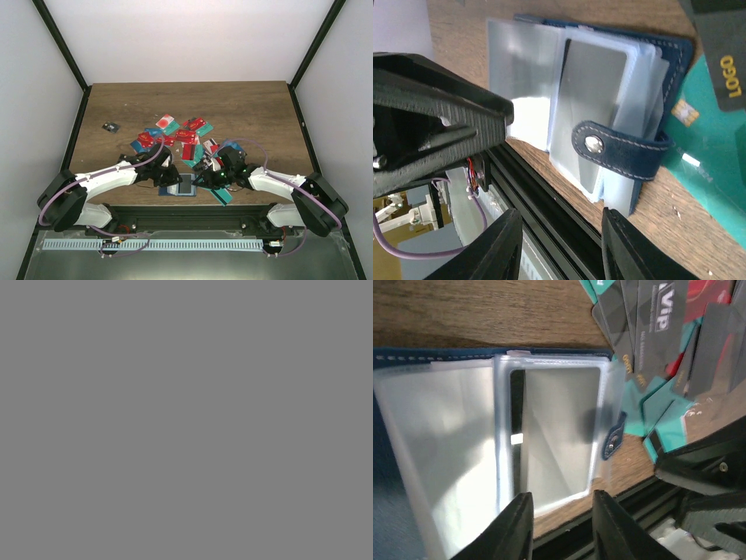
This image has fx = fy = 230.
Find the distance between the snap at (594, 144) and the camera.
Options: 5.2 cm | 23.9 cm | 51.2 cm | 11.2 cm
11.2 cm

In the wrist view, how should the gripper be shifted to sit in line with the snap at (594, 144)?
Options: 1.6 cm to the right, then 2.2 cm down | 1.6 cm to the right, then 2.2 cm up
1.6 cm to the right, then 2.2 cm up

